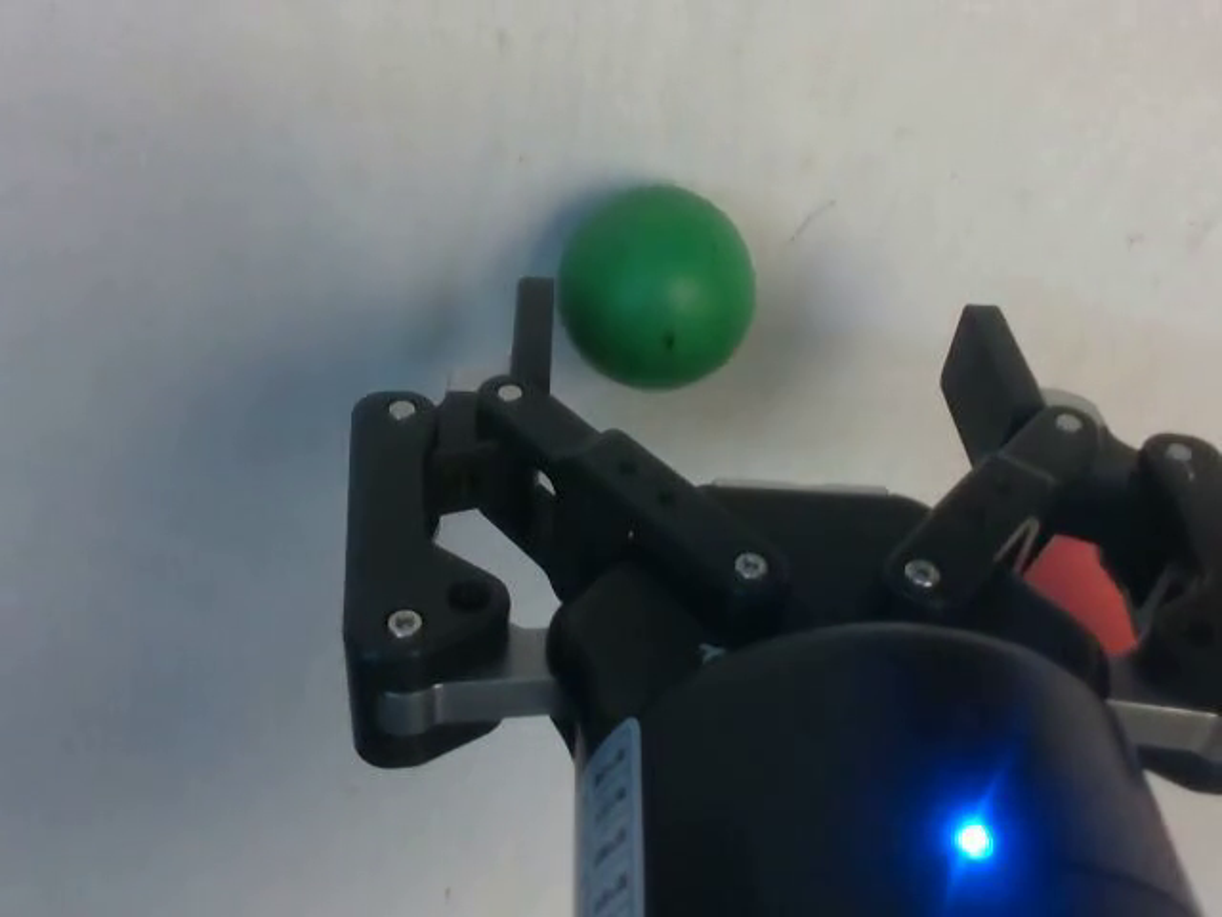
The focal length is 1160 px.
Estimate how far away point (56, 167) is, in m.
0.251
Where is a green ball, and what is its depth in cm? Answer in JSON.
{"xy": [655, 285], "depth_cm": 24.1}
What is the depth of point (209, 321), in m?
0.278
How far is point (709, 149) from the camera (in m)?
0.262
